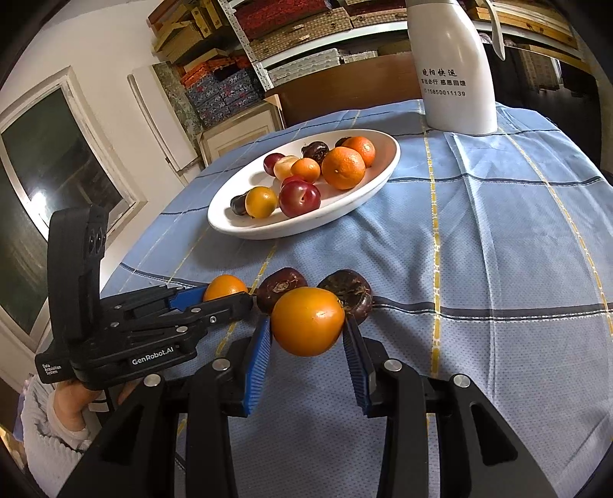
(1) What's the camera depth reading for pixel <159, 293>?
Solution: About 17.8 cm.
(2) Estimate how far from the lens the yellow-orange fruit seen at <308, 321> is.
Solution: About 10.9 cm.
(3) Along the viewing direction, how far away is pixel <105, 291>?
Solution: About 35.7 cm.
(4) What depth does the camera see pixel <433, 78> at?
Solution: About 24.3 cm.
